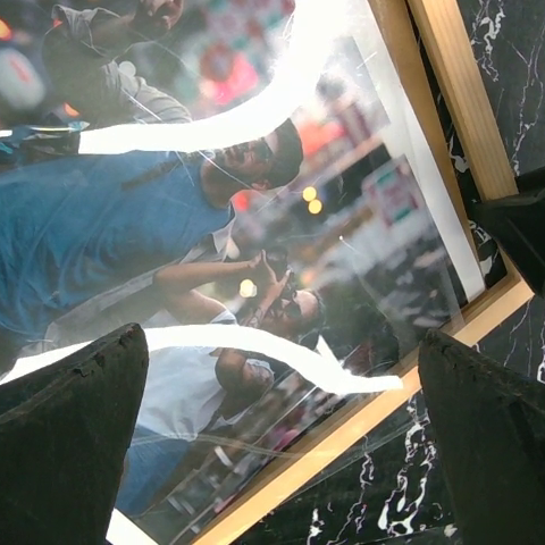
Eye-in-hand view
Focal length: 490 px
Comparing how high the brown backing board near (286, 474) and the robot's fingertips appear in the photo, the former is lower.
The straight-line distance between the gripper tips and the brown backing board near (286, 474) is 0.215 m.
